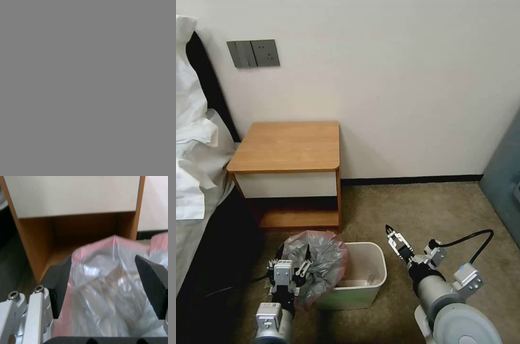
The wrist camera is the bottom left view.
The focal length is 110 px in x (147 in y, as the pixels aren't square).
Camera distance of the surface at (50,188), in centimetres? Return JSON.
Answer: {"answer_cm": 31}
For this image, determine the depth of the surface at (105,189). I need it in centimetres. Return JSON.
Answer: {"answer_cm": 30}
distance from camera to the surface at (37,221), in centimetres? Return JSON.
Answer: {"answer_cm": 48}
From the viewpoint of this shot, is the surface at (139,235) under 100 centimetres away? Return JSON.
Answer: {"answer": true}
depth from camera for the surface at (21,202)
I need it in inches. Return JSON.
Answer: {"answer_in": 13}
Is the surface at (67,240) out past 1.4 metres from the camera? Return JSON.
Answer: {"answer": false}
